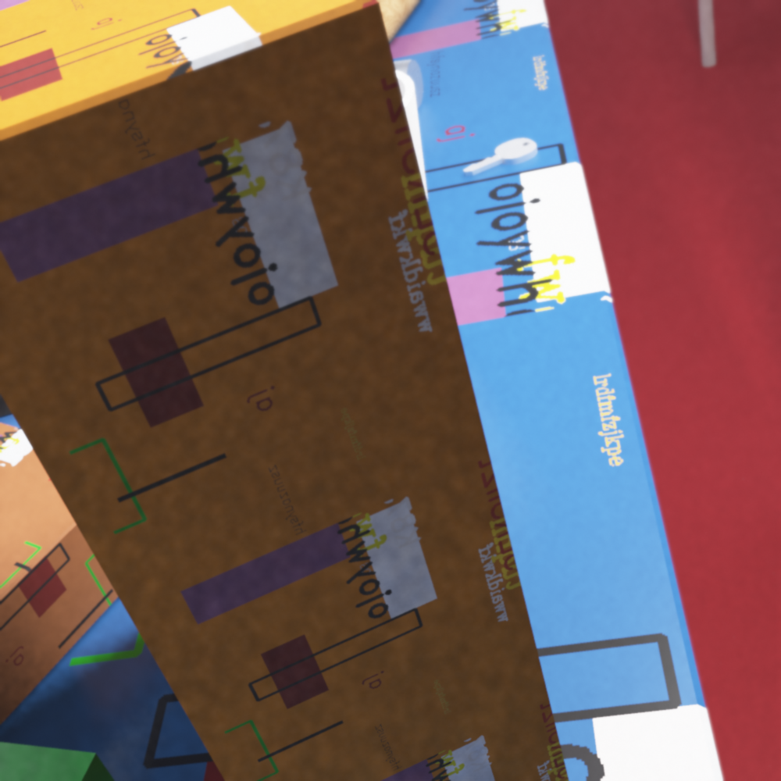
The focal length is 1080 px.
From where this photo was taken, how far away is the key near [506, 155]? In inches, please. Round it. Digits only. 21
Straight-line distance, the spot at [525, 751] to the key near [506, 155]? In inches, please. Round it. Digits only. 15
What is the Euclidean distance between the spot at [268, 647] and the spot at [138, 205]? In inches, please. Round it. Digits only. 3
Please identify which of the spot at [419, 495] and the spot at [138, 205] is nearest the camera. spot at [138, 205]
